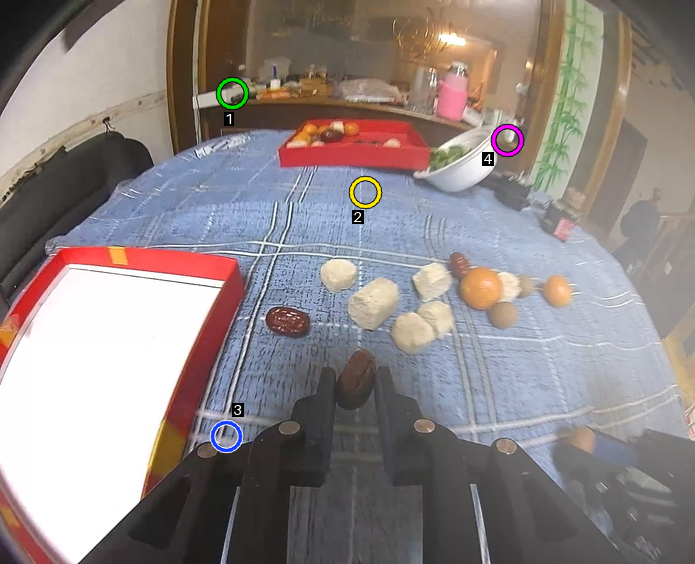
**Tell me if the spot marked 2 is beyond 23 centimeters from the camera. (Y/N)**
Y.

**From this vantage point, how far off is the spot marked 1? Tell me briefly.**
Roughly 65.5 centimeters from the viewpoint.

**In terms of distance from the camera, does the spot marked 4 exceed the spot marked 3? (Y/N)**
Y.

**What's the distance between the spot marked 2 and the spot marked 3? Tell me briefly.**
Looks like 31.5 centimeters.

